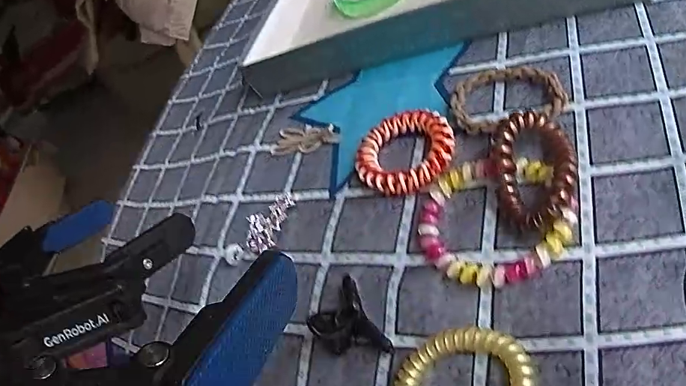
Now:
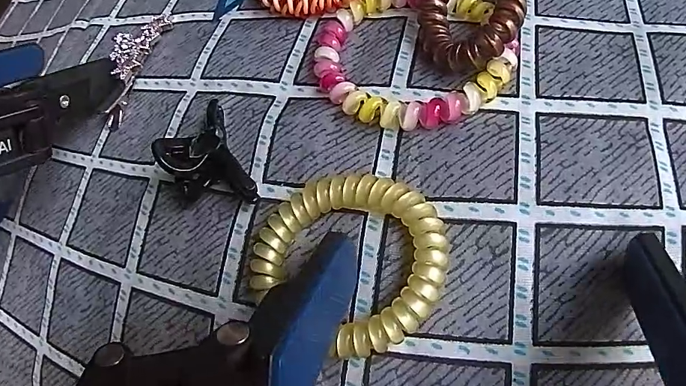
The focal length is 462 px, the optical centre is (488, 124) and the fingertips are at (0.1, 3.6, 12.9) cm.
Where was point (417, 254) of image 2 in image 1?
[512, 381]
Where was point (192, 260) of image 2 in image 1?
out of view
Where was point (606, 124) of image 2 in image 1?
[652, 258]
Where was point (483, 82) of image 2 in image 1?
[551, 241]
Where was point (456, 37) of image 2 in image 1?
[526, 206]
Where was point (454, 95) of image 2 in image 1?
[530, 255]
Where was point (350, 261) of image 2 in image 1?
out of view
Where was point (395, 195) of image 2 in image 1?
[494, 339]
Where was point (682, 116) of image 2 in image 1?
out of view
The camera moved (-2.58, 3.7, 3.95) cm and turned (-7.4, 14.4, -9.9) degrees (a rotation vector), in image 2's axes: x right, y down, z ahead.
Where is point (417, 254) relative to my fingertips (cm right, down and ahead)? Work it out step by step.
In image 1: (512, 381)
Lens distortion: significant, but it mostly cancels in the depth
With the camera's turn undone = (512, 381) rotated by (7.4, -14.4, 9.9) degrees = (358, 304)
Disparity in x = 358 - 417 = -59 px
Pixels from centre = 358 - 488 = -130 px
Depth = (focal length * move right - pixels from centre * move ahead) / disparity = (462 * (-2.58) - (-130) * 3.95) / (-59) = (-1191.96 - (-513.5)) / (-59) = -678.46 / (-59) = 11.5 cm
Right of the camera ≈ -1.8 cm
Down from the camera ≈ 3.4 cm
Offset = (right, down, depth) - fingertips = (-1.8, 3.4, 11.5) - (0.1, 3.6, 12.9) = (-1.9, -0.2, -1.4) cm
Between the fingers? yes
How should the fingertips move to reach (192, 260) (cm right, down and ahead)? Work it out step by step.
In image 1: out of view, so can't triangulate
Depth ≈ 11.8 cm
Right of the camera ≈ -9.2 cm
Down from the camera ≈ 4.2 cm
Offset = (right, down, depth) - fingertips = (-9.2, 4.2, 11.8) - (0.1, 3.6, 12.9) = (-9.3, 0.6, -1.1) cm
Between the fingers? no
